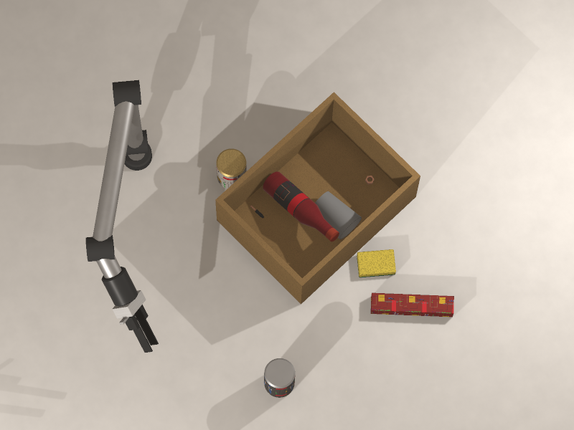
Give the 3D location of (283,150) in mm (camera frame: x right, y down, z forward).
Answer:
(-8, -157, 5509)

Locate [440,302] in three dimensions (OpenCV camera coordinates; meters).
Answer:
(0.376, 0.215, 5.491)

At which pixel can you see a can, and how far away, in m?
(230,167), 5.510 m

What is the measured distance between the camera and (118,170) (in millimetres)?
5216

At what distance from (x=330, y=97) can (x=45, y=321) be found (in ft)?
2.909

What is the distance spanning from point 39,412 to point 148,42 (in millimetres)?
991

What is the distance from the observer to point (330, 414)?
5.443m

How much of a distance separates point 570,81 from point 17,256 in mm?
1461

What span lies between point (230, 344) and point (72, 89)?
2.539 ft

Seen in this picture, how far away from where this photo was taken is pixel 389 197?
5604mm

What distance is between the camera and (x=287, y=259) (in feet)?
18.220

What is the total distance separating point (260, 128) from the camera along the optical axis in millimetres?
5657

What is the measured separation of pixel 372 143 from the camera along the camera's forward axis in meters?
5.515

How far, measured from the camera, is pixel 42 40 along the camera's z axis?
18.769ft

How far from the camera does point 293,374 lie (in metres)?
5.360

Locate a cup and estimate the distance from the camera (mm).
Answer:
(338, 214), 5514 mm
